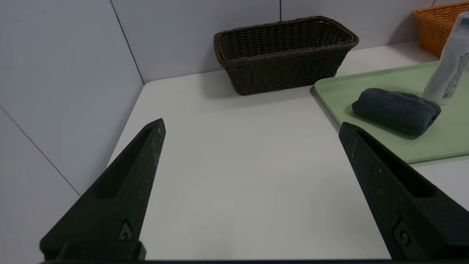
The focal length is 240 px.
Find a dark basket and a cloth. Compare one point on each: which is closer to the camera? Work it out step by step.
Dark basket: at (283, 53), depth: about 46.3 cm
Cloth: at (397, 111), depth: about 37.9 cm
Comparison: 37.9 < 46.3
Answer: cloth
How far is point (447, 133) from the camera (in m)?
0.38
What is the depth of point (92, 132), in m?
0.42
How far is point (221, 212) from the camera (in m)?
0.33
